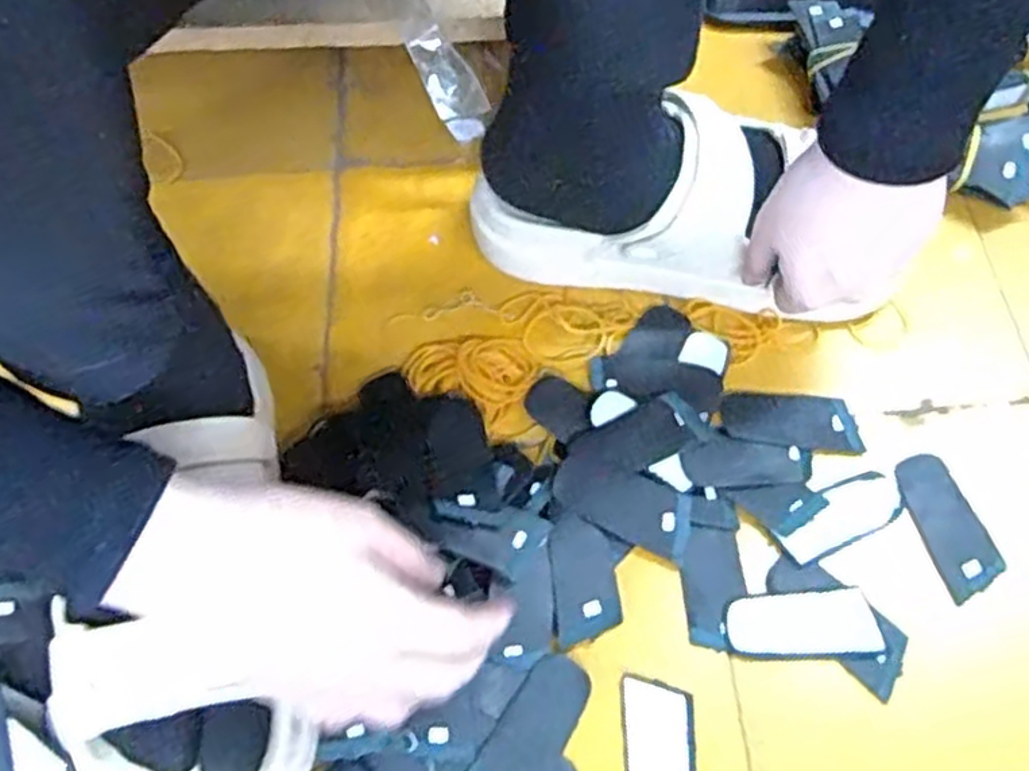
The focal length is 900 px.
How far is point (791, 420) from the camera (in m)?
0.490
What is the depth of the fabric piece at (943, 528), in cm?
46.3
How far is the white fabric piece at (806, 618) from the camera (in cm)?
43.5
